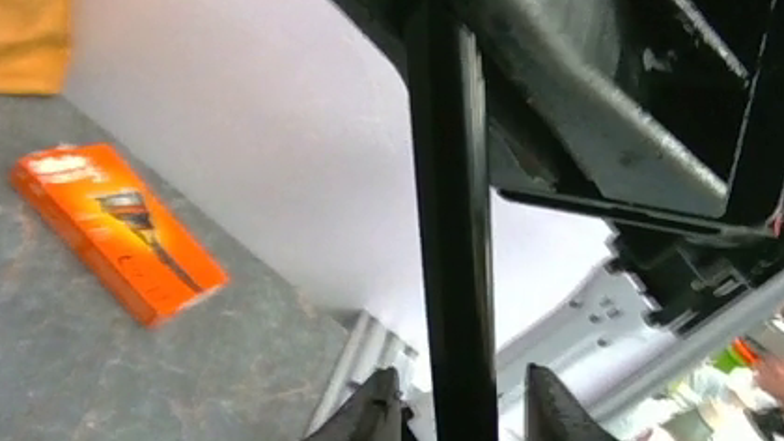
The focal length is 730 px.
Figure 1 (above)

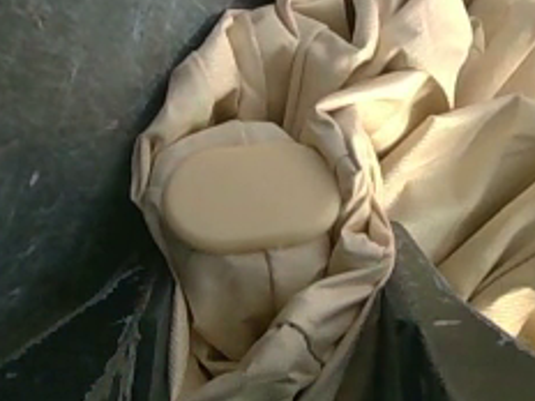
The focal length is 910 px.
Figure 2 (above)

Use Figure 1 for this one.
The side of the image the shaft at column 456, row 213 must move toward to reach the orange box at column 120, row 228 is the left.
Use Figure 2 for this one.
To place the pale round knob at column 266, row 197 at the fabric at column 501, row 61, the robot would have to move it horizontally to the right in the image.
